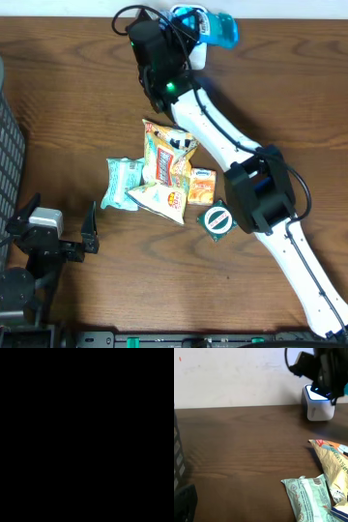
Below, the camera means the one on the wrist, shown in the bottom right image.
Q: How far ahead along the tool axis is the white scanner at pixel (318, 406) from the TCP? A rough figure will do.
A: About 15 in.
Q: Which way is the white scanner at pixel (318, 406) from the gripper, left or right?
A: Right.
